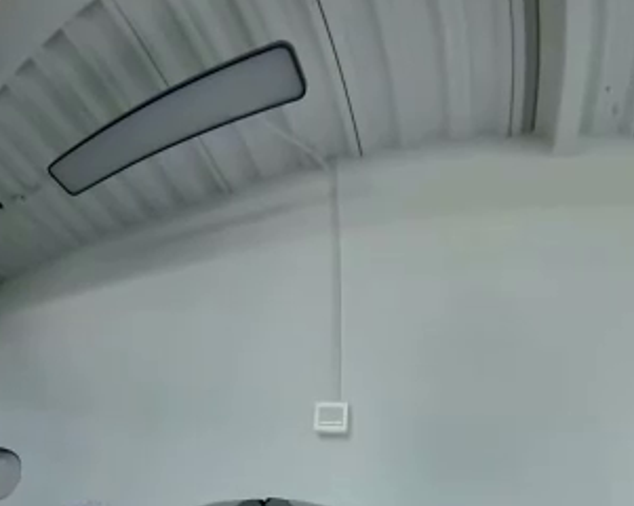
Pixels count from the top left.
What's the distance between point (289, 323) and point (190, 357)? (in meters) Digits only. 0.386
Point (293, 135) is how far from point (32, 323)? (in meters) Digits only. 1.970
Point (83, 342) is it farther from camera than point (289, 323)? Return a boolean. True
